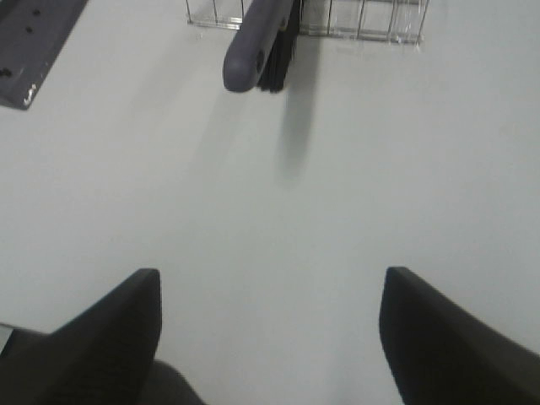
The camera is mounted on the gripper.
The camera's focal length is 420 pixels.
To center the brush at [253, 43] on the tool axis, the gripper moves 0.01 metres to the left and 0.06 metres up.
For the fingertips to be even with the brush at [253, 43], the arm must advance 0.24 metres.
